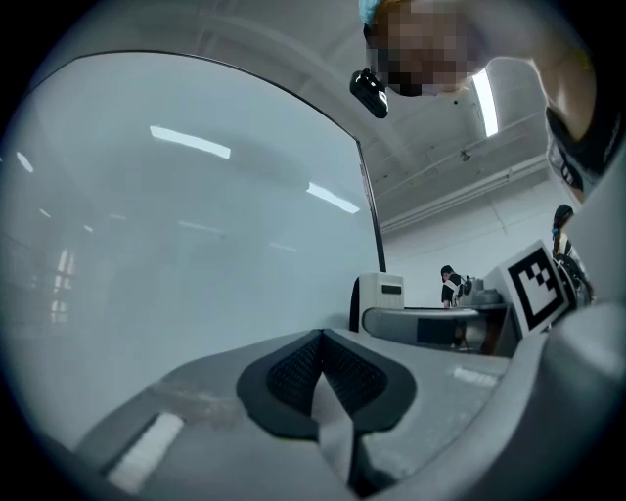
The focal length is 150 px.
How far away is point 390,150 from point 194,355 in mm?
2991

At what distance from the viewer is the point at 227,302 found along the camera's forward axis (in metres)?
0.146

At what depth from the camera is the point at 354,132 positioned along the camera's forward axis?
6.477 feet

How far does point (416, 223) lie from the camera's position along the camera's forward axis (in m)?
2.522

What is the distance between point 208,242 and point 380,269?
1.003 ft

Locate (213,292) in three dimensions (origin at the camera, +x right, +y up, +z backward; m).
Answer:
(-0.109, -0.042, -0.141)

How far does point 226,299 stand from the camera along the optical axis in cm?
14.6

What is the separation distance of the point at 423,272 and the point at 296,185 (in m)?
3.008

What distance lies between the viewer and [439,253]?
2.136 metres

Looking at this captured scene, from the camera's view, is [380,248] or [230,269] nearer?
[230,269]

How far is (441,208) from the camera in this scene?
2040 mm

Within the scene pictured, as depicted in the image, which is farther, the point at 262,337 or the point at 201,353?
the point at 262,337

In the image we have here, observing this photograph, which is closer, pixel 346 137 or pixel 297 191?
pixel 297 191

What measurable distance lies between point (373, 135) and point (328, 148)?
8.138 feet

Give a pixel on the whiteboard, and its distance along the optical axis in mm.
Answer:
(176, 254), 125 mm

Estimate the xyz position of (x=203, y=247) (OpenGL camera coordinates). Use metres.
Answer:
(-0.122, 0.007, -0.143)

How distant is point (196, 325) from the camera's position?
12.1cm

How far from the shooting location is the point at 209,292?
0.138 metres
